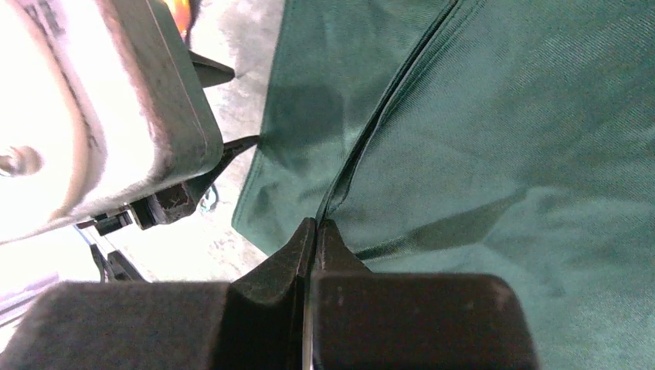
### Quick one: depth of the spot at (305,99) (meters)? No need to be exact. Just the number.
0.20

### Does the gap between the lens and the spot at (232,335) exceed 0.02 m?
yes

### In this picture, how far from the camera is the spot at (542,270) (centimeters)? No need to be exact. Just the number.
16

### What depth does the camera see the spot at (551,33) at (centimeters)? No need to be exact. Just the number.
13

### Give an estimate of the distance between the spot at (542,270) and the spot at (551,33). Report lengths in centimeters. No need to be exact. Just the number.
11

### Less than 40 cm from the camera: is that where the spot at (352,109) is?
yes

